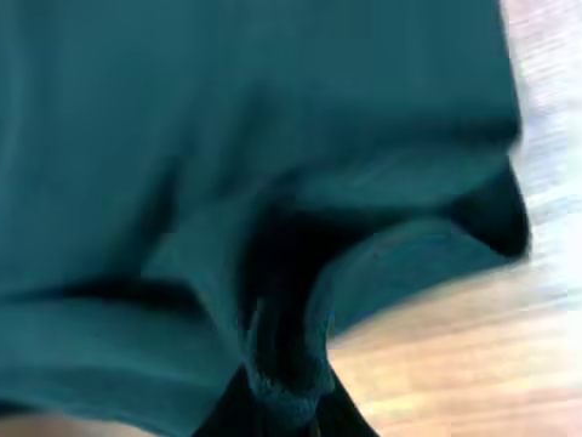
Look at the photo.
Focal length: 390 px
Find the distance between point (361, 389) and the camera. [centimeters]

Approx. 18.0 centimeters.

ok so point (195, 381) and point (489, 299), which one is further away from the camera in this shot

Point (195, 381).

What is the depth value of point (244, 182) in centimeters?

Approx. 15.4 centimeters.

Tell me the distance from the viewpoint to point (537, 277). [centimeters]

Approx. 14.7 centimeters.

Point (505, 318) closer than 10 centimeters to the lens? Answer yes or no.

No.

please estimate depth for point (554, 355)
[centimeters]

Approx. 15.5 centimeters.

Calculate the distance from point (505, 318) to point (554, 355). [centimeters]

Approx. 2.5 centimeters.

